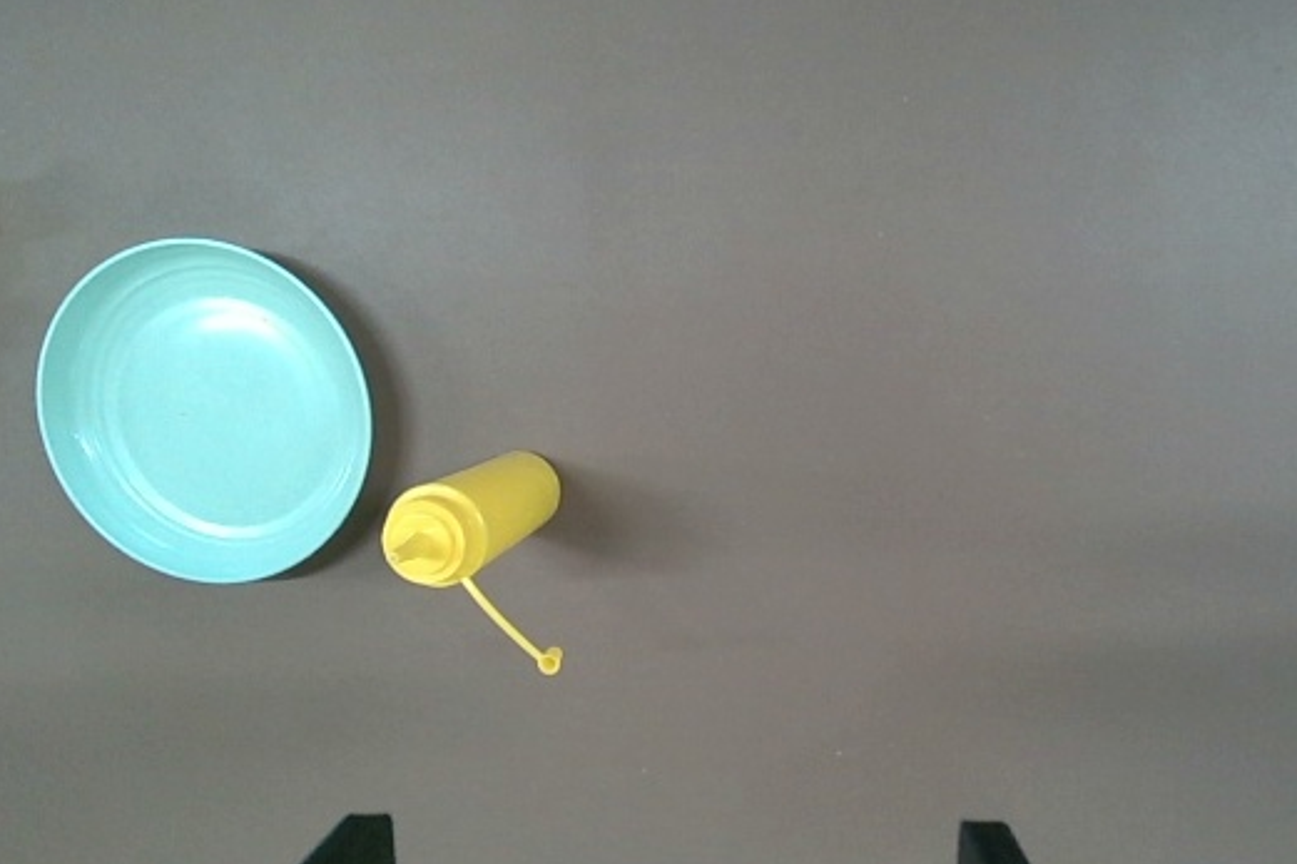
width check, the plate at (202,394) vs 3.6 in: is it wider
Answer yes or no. Yes
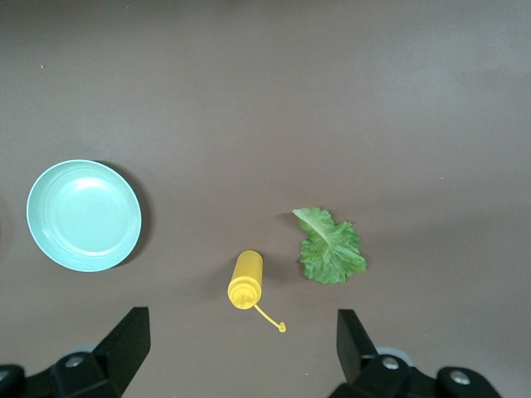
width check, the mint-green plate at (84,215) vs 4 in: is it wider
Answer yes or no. Yes
